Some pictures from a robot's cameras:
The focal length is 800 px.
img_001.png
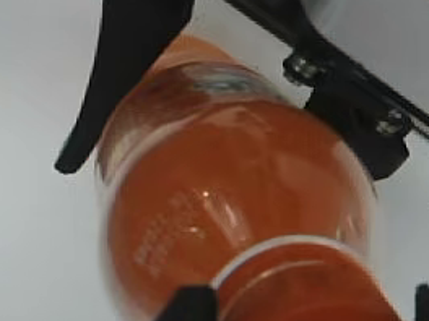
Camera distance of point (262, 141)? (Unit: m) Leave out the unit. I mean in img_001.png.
0.168
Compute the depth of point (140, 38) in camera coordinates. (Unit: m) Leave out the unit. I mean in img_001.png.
0.227
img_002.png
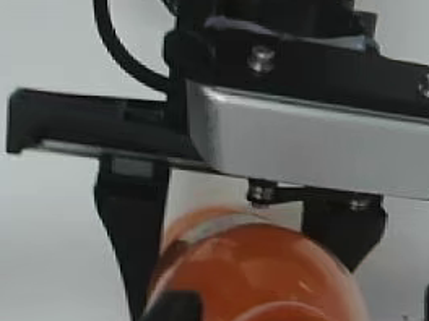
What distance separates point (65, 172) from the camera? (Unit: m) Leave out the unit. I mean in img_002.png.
0.381
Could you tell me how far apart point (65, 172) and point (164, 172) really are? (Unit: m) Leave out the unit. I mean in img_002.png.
0.103
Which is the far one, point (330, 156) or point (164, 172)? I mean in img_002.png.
point (164, 172)
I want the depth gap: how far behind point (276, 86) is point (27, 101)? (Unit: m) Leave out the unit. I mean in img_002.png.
0.082
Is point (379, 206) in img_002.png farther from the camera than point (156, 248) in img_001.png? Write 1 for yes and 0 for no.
1
